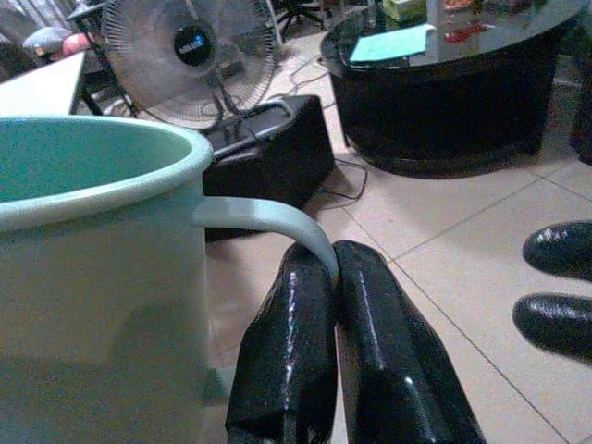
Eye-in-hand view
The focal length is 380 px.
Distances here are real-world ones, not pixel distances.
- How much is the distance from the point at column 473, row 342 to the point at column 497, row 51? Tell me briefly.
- Estimated: 0.713 m.
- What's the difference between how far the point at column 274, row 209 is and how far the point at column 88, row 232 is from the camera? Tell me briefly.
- About 0.020 m.
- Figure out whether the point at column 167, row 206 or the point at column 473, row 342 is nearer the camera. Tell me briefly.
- I'd say the point at column 167, row 206.
